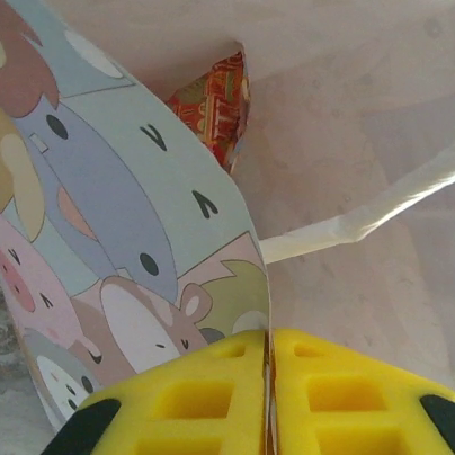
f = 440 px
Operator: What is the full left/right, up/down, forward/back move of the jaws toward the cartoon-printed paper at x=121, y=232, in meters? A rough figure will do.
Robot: left: 0.03 m / up: 0.02 m / forward: 0.02 m
